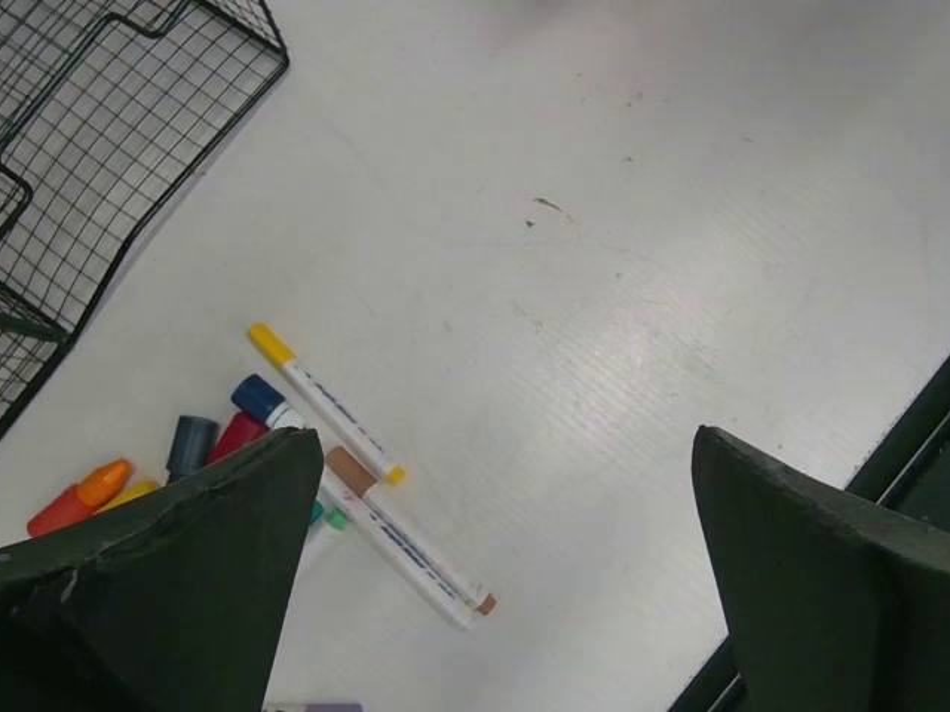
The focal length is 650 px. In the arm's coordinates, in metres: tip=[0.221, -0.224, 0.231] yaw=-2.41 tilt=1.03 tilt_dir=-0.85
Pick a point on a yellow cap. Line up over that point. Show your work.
Yellow cap: pixel (275, 349)
Where the gripper would land: (500, 455)
Offset right in the picture ≈ -0.128 m
Offset up in the picture ≈ 0.058 m
Picture right, in the arm's axes = (cos(yaw), sin(yaw)) = (cos(-2.41), sin(-2.41)) = (-0.744, -0.668)
Picture up, in the arm's axes = (-sin(yaw), cos(yaw)) = (0.668, -0.744)
Move = offset right · picture right + offset up · picture up = -0.128 · (-0.744, -0.668) + 0.058 · (0.668, -0.744) = (0.134, 0.042) m
Goal = tip + move = (0.221, -0.224) + (0.134, 0.042) = (0.355, -0.182) m
Length of the move = √(0.134² + 0.042²) = 0.140 m
Lined up before the move (within 0.02 m)? 0.140 ≥ 0.02, so no
